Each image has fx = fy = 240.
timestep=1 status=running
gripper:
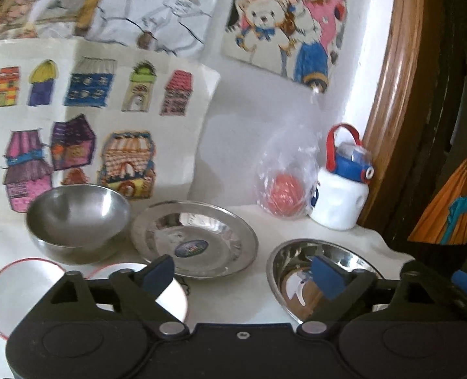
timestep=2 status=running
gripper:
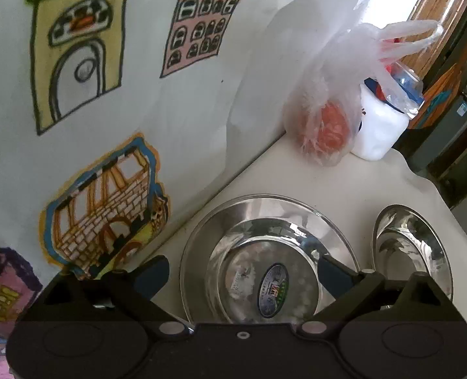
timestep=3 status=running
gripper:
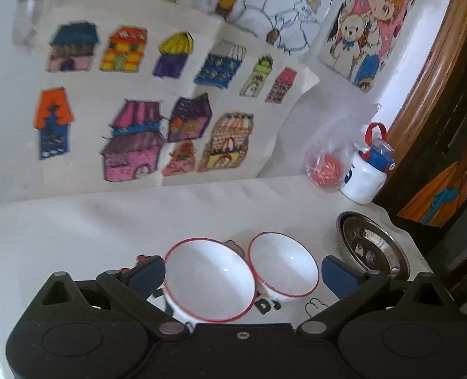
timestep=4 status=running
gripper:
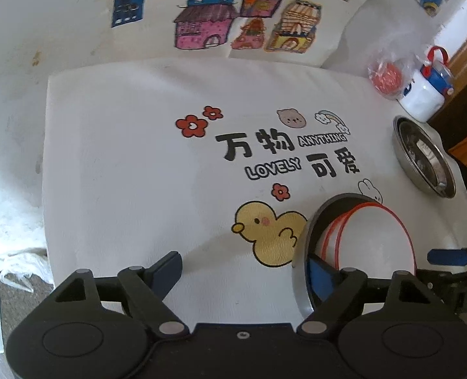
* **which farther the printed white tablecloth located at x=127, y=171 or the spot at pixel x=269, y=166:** The spot at pixel x=269, y=166
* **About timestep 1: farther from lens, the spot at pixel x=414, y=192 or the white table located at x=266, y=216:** The spot at pixel x=414, y=192
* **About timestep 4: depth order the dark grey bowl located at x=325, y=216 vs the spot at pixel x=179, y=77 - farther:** The spot at pixel x=179, y=77
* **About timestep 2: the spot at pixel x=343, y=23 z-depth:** 21 cm
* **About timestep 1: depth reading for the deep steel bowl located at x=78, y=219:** 24 cm
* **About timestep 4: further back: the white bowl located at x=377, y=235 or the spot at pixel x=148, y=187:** The spot at pixel x=148, y=187
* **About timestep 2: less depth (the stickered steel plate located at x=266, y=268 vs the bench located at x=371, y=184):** The stickered steel plate
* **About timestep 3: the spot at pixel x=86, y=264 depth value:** 20 cm
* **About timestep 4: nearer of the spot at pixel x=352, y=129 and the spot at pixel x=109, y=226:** The spot at pixel x=109, y=226
